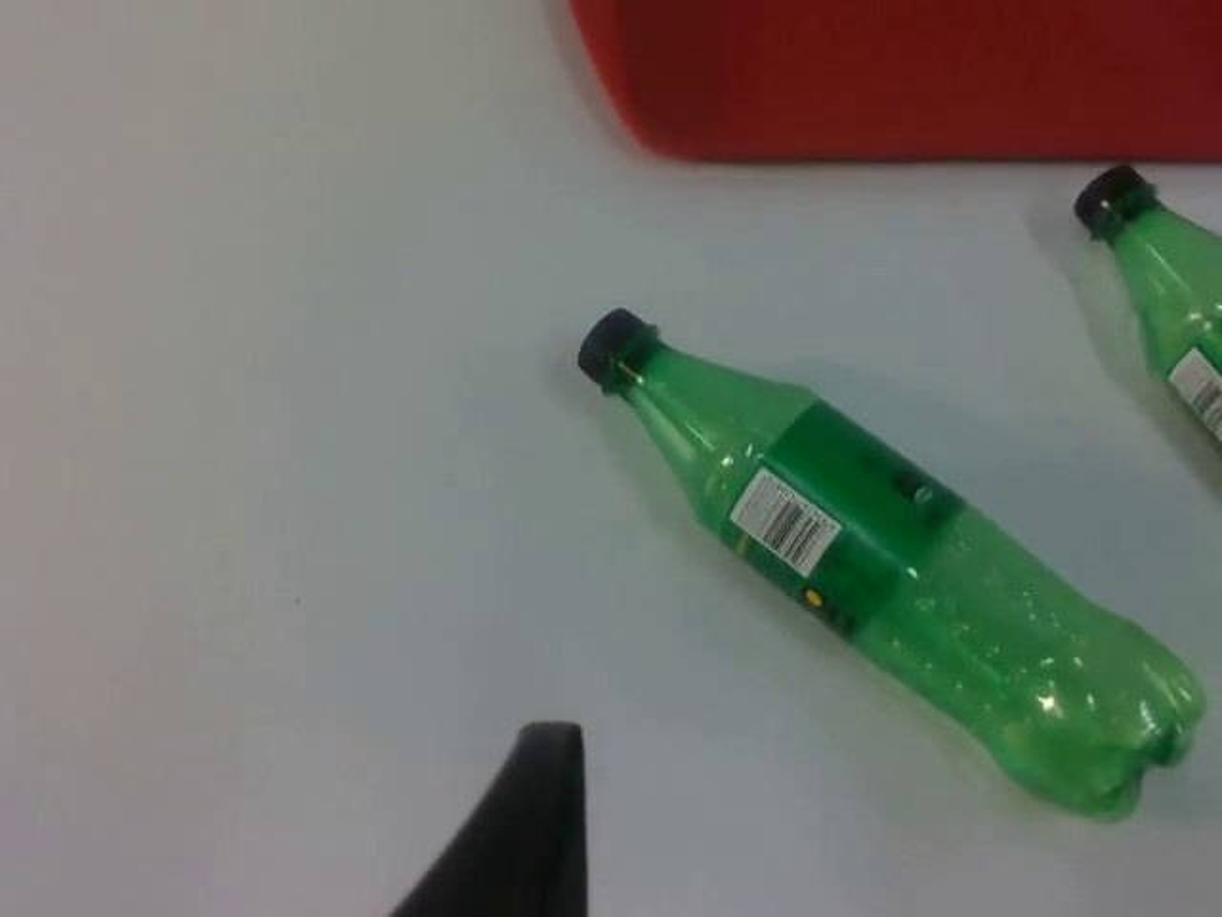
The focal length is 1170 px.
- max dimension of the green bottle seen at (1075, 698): 23.8 centimetres
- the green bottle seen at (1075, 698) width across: 6.0 centimetres
